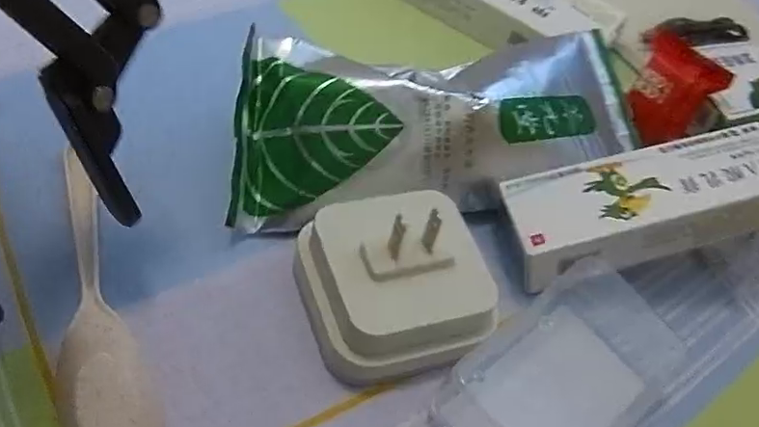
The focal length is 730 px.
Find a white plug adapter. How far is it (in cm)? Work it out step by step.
Position in the image: (400, 293)
Endpoints: (306, 306), (483, 259)
Span in the image = sqrt((483 - 306)^2 + (306 - 259)^2) = 183 px
Physical span: about 6.4 cm
Distance from the camera = focal length * physical span / span in the image = 730 * 6.4 / 183 = 25.5 cm
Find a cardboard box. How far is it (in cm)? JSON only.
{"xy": [637, 206], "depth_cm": 25.7}
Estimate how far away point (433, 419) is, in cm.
24.2
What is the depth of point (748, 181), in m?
0.251
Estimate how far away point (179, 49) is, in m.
0.339
